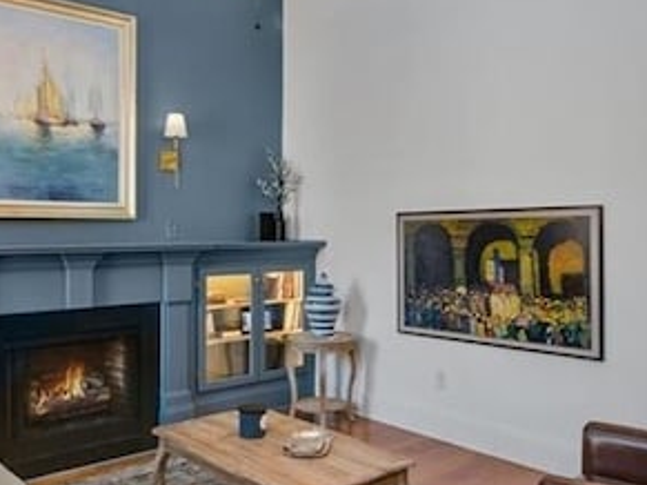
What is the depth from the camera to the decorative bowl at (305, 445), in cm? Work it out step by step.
Edge pixels: (283, 445), (332, 445)
Real size parallel to the image plane ≈ 19.4 cm
Apparent size = 332 − 283 = 49 px
Focal length ≈ 690 px
Distance = focal length × real size ÷ apparent size = 690 × 19.4 ÷ 49 = 273.2 cm
